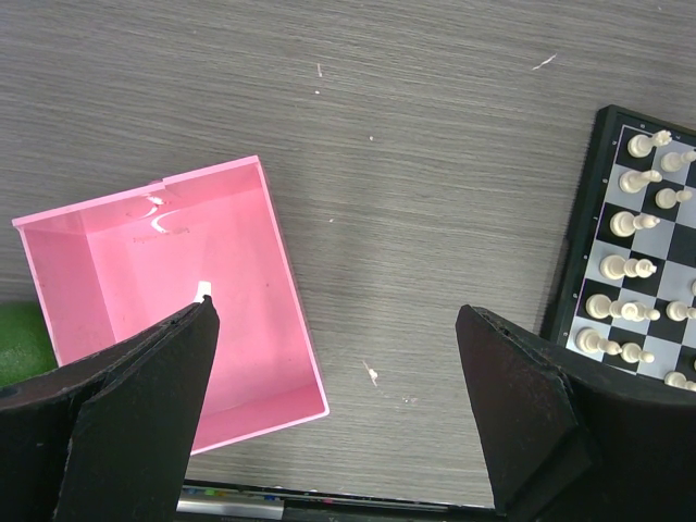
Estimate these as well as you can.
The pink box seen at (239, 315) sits 13.0 inches from the camera.
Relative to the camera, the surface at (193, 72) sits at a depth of 12.9 inches.
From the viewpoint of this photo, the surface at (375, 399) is 13.4 inches away.
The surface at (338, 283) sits 13.3 inches from the camera.
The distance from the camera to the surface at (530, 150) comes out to 13.7 inches.
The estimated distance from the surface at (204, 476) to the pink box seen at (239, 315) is 5.1 inches.
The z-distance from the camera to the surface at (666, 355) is 13.5 inches.
